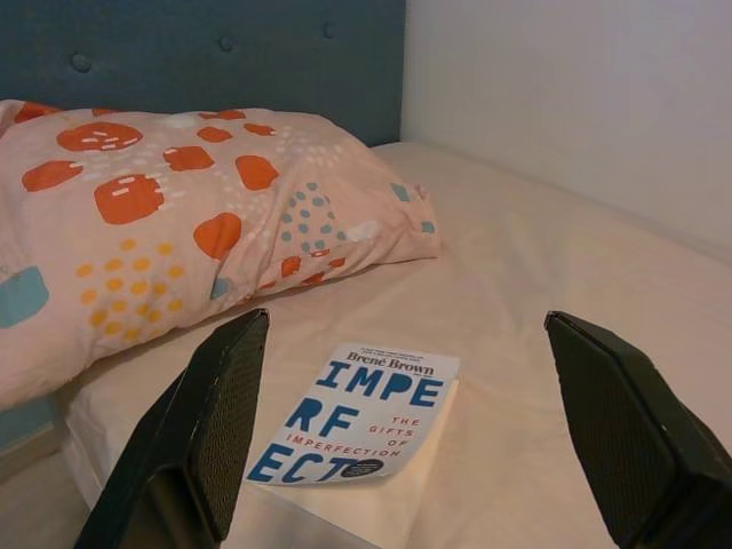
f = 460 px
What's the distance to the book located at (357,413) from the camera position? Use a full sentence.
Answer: In camera coordinates, the book located at (357,413) has a depth of 433 millimeters.
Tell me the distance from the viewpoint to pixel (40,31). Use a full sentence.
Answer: The range from the camera to pixel (40,31) is 569 millimeters.
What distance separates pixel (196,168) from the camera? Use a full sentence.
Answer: From the lens, pixel (196,168) is about 555 millimeters away.
